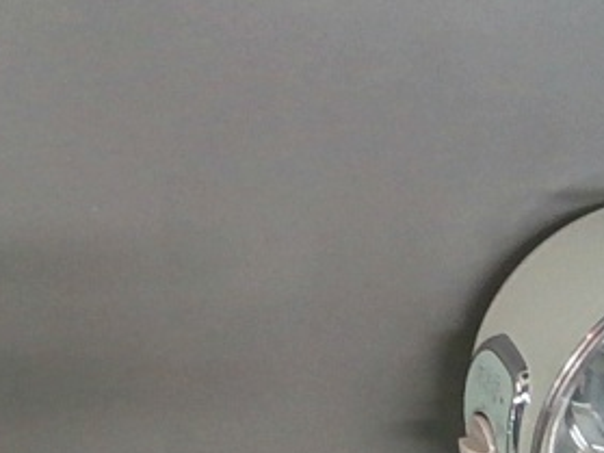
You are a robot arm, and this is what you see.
Using depth, how far is pixel (503, 102) from pixel (148, 53) (inches)? No need to be exact. Answer: about 9in
How far is pixel (148, 53) from me, looking through this camera (inches)? No need to be exact. Answer: about 20in
Not the pixel distance, the real one: how far is pixel (410, 113) from pixel (59, 269) (inches)? No need to be exact. Answer: about 10in
Compute the depth of pixel (410, 113) in camera coordinates. Give it in inches. No need to be exact. Answer: about 21in
